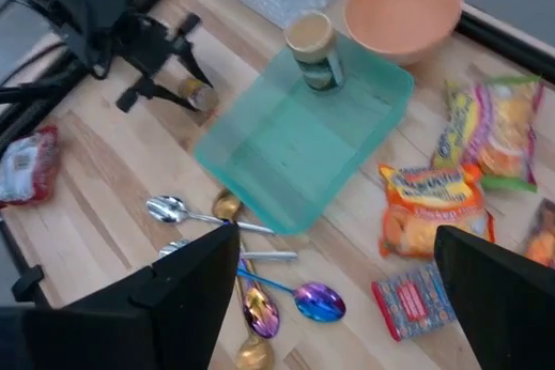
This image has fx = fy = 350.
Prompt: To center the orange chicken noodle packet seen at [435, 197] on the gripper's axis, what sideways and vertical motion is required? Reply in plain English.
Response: The in-plane displacement from the gripper axis to the orange chicken noodle packet seen at [435, 197] amounts to 137 mm right and 104 mm down.

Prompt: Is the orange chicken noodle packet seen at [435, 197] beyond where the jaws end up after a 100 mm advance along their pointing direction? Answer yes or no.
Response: yes

